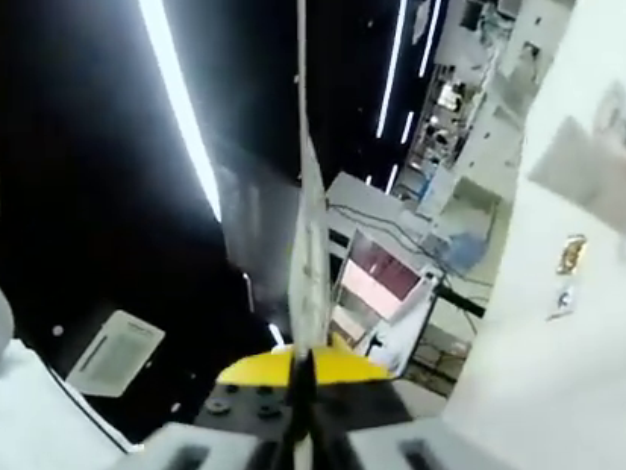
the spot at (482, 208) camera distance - 3578 millimetres.
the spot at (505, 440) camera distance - 277 millimetres.
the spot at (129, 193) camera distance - 2058 millimetres.
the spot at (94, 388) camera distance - 2302 millimetres.
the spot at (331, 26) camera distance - 3079 millimetres.
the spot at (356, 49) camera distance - 3753 millimetres.
